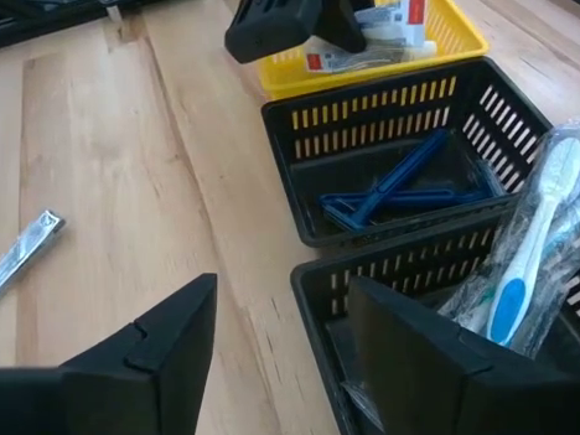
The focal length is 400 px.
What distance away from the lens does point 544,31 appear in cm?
37.8

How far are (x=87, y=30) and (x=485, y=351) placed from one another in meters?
0.503

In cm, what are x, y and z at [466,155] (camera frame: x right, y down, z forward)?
(12.3, -4.4, 29.6)

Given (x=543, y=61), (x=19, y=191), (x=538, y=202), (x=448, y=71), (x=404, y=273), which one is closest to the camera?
(x=538, y=202)

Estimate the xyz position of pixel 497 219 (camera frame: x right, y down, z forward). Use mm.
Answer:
(101, 1, 207)

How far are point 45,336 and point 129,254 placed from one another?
0.071 m

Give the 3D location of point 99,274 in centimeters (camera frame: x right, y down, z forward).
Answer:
(-12.7, 3.8, 25.7)

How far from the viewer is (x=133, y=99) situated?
0.358m

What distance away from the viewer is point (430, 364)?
0.225 ft

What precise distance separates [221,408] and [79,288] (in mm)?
122

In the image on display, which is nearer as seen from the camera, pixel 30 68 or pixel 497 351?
pixel 497 351

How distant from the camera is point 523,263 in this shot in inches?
7.43

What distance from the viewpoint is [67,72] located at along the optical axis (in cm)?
38.8

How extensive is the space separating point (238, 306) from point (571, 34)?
0.372 metres

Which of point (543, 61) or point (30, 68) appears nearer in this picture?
point (543, 61)

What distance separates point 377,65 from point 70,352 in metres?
0.285

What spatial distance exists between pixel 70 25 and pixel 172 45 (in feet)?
0.462

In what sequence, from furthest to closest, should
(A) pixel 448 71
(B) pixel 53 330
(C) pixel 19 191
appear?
(C) pixel 19 191 → (A) pixel 448 71 → (B) pixel 53 330

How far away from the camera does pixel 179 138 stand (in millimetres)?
326

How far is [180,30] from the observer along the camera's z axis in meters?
0.419

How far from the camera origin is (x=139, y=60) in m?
0.393

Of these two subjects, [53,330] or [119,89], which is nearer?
[53,330]

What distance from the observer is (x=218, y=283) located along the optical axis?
25.0 cm
